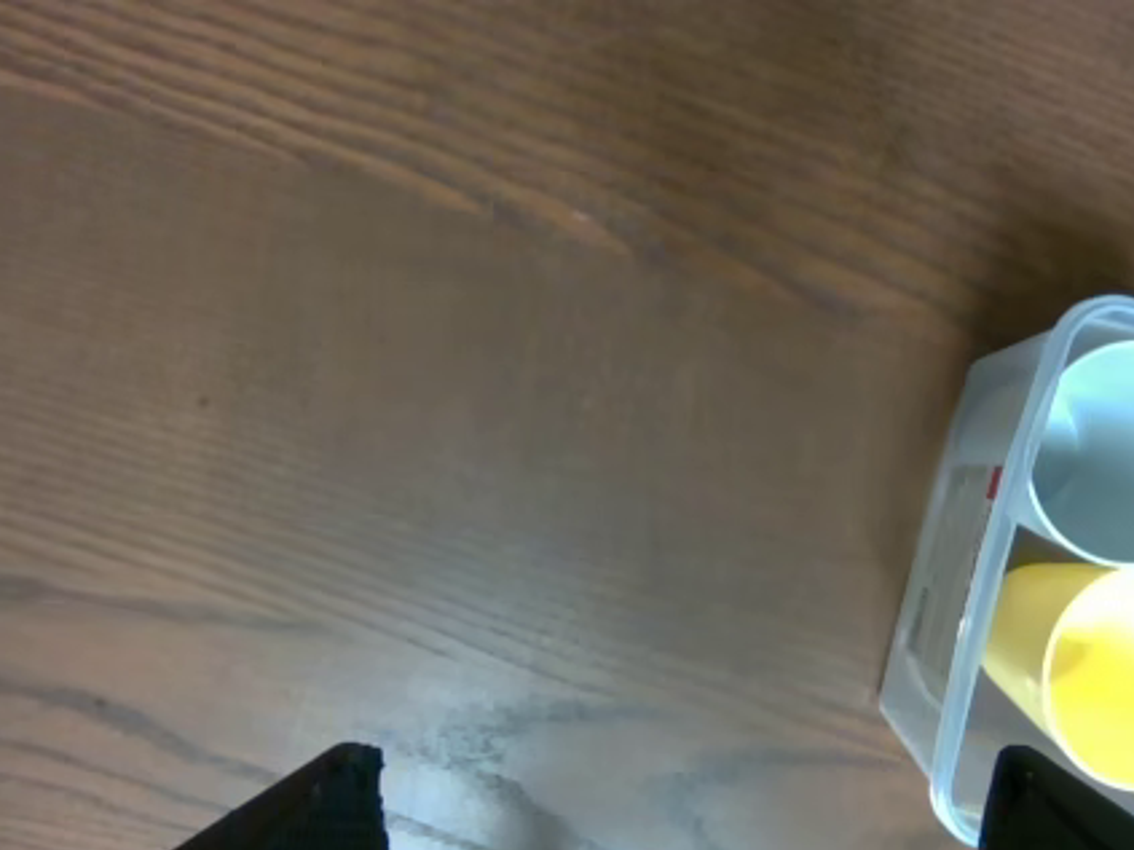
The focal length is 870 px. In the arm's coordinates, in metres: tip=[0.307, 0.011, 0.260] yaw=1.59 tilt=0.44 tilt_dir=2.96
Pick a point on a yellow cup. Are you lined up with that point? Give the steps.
Yellow cup: at (1121, 660)
Going straight down, the gripper lands at: (606, 545)
Offset right in the picture ≈ 0.190 m
Offset up in the picture ≈ -0.037 m
Picture right, in the arm's axes = (cos(yaw), sin(yaw)) = (cos(1.59), sin(1.59)) = (-0.019, 1.000)
Picture up, in the arm's axes = (-sin(yaw), cos(yaw)) = (-1.000, -0.019)
Move = offset right · picture right + offset up · picture up = 0.190 · (-0.019, 1.000) + (-0.037) · (-1.000, -0.019) = (0.033, 0.191) m
New position = tip + move = (0.307, 0.011) + (0.033, 0.191) = (0.340, 0.202) m
Length of the move = √(0.033² + 0.191²) = 0.194 m
Lined up (within 0.02 m)? 0.194 ≥ 0.02, so no
